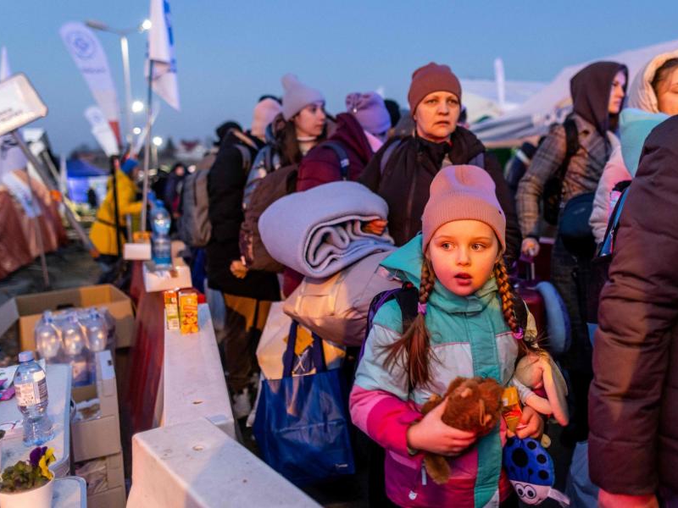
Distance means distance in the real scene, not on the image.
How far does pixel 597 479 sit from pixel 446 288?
78 centimetres

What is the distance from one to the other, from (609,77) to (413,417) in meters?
3.68

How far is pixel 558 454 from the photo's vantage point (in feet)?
14.6

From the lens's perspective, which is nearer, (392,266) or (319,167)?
(392,266)

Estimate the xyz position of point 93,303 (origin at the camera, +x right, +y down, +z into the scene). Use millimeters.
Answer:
(-2572, 520, 6597)

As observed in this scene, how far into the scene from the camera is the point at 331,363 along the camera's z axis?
3.66m

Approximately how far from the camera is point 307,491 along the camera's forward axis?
13.7ft

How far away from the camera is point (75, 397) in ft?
13.1

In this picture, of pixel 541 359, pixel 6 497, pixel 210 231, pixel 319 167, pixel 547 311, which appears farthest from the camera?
pixel 210 231

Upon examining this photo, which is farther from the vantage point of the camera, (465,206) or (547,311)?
(547,311)

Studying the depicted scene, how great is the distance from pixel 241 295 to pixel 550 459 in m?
3.87

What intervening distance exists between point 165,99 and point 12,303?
2.97 metres

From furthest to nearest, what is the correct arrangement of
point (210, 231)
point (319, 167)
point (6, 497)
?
point (210, 231) > point (319, 167) > point (6, 497)

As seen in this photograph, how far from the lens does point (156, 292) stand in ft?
17.1

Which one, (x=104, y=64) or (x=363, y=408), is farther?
(x=104, y=64)

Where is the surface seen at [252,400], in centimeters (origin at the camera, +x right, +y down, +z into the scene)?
(-78, 132, 565)

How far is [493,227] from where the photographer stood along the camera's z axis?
2216 millimetres

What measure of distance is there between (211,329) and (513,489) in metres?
2.12

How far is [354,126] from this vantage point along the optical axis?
467cm

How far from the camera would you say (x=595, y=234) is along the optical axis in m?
3.69

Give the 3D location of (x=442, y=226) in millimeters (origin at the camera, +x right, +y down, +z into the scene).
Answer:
(365, -97, 2224)

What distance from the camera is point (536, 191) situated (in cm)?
488

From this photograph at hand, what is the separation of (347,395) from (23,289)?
11.6 meters
